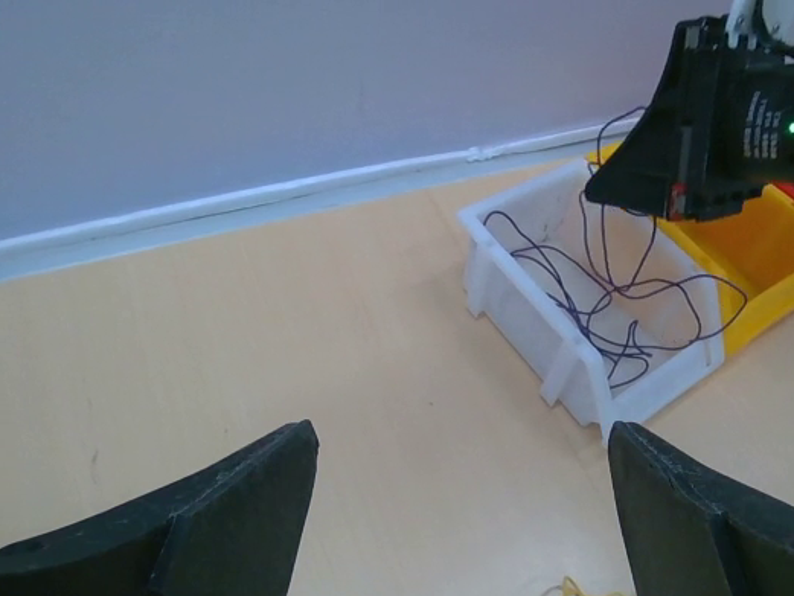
Would someone who claims the yellow plastic bin at pixel (759, 249) lies right of the image centre be mistaken? -> No.
Which vertical line of a 3x3 composition grid lies closer to the yellow plastic bin at pixel (759, 249): left or right? -> Right.
